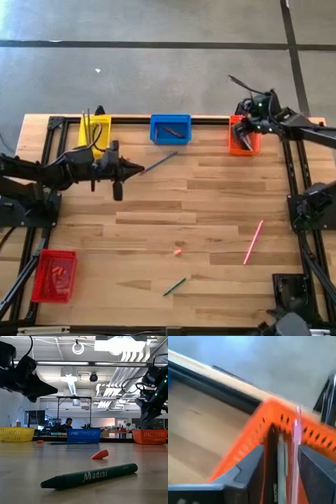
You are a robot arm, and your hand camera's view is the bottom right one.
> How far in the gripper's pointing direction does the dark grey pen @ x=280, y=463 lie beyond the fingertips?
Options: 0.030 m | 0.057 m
0.057 m
